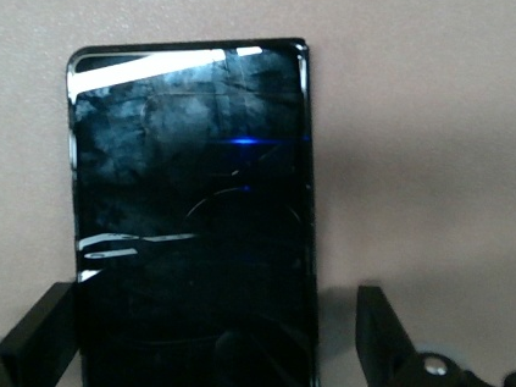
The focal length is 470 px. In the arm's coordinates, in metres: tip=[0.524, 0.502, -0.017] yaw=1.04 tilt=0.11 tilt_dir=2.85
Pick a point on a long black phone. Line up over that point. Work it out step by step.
Long black phone: pixel (190, 198)
Spot straight below the gripper: (222, 297)
Offset right in the image ≈ -0.008 m
Offset up in the image ≈ 0.038 m
Image right, in the arm's axes = (cos(yaw), sin(yaw)) = (cos(1.04), sin(1.04)) = (0.506, 0.862)
Image up, in the arm's axes = (-sin(yaw), cos(yaw)) = (-0.862, 0.506)
Move = offset right * image right + offset up * image up = -0.008 * (0.506, 0.862) + 0.038 * (-0.862, 0.506) = (-0.037, 0.012) m
Goal = tip + move = (0.524, 0.502) + (-0.037, 0.012) = (0.487, 0.514) m
Length of the move = sqrt((-0.037)^2 + 0.012^2) = 0.039 m
Lined up already (within 0.02 m)? 0.039 >= 0.02, so no
